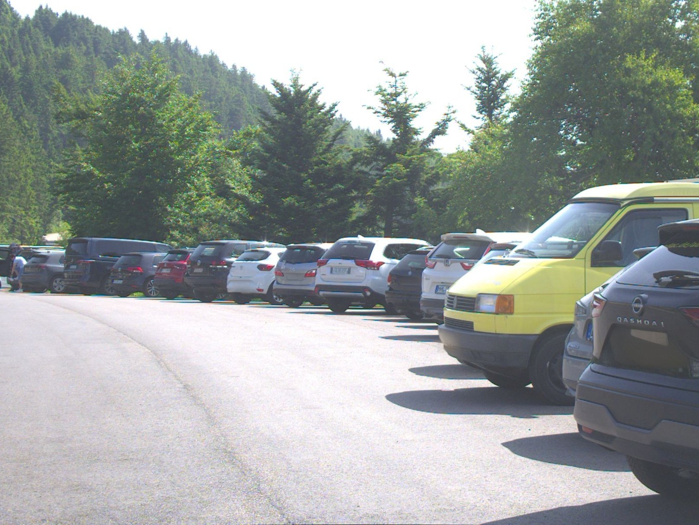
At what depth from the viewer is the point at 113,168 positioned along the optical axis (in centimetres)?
6146

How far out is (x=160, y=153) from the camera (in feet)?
198

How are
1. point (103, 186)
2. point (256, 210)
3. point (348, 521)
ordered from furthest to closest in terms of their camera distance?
point (103, 186)
point (256, 210)
point (348, 521)

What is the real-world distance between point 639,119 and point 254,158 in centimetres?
2910

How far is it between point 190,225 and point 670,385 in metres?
57.8

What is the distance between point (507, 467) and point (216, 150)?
208 feet

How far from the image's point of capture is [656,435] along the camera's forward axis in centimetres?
723

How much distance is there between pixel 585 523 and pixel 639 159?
1154 inches

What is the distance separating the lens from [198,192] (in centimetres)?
5840

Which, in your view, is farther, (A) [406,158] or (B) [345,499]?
(A) [406,158]

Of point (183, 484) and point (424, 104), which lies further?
point (424, 104)

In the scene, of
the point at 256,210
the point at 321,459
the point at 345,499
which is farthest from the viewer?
the point at 256,210

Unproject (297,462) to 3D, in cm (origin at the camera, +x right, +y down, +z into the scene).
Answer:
(-33, 127, 961)

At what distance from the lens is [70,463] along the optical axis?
9.79 metres

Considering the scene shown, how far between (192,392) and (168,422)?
2245 mm

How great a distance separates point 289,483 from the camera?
885 cm

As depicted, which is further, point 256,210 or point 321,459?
point 256,210

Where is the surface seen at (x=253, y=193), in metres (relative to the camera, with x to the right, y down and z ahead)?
(-3.37, -2.43, 52.66)

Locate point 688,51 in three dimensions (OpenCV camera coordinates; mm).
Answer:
(7937, -4898, 34953)

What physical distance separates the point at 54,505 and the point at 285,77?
45.9 metres

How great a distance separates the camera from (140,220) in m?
59.2

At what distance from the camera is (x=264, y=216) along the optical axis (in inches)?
2069

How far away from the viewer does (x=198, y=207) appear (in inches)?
2359
